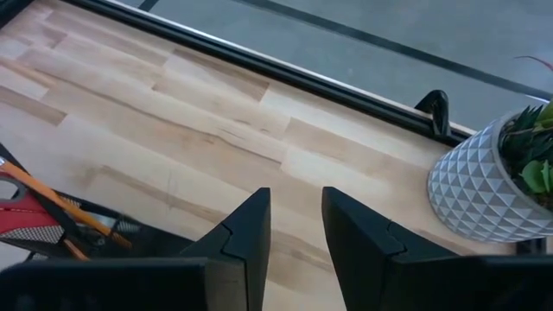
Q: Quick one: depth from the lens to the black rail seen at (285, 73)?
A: 43.9 cm
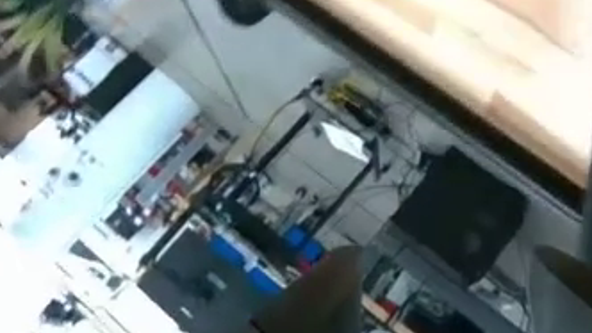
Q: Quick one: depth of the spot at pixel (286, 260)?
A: 321.8 cm
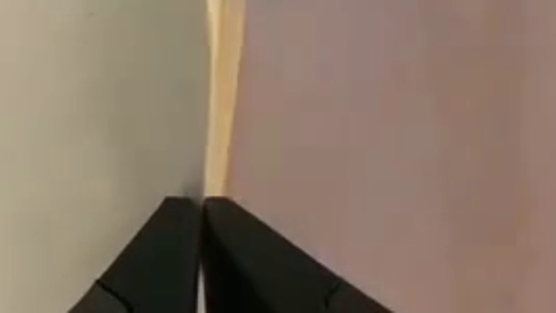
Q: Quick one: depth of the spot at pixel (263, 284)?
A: 7.7 cm
